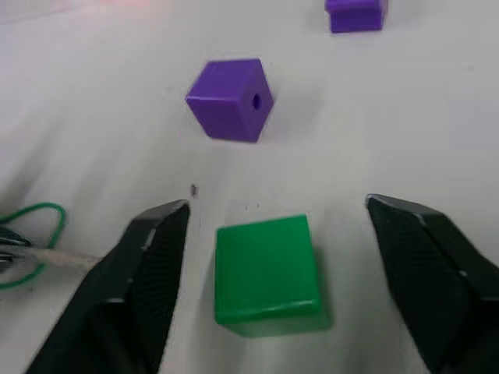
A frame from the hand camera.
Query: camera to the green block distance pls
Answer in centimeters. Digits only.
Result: 9.0
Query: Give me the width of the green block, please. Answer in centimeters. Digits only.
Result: 3.1
